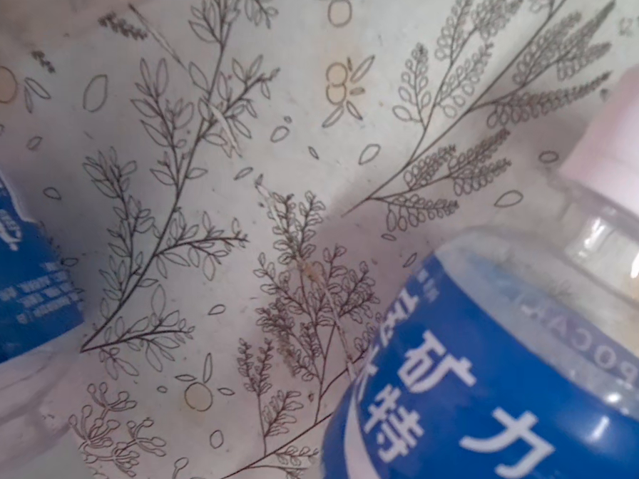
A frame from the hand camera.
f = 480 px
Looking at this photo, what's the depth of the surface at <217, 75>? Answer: 13.7 cm.
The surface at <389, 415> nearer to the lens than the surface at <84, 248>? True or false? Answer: True.
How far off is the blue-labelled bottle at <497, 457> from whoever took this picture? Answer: 6.1 cm.
